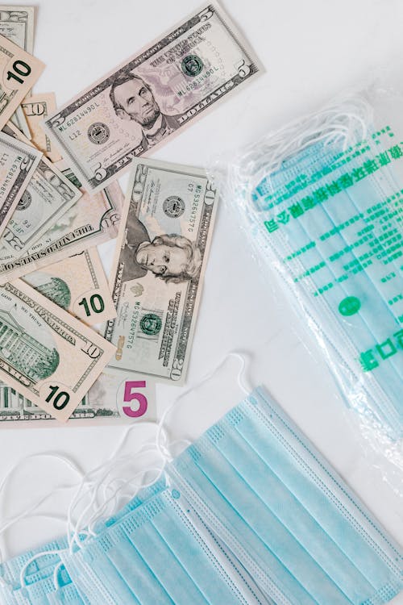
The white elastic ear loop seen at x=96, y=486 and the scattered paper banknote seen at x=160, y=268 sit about 16.5 cm from each other.
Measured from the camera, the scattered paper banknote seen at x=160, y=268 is 67.5 cm away.
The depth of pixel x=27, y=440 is 67.7 cm.
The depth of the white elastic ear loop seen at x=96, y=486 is 66.2 cm.
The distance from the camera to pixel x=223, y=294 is 67.3 cm.
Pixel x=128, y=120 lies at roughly 67.4 cm from the camera.
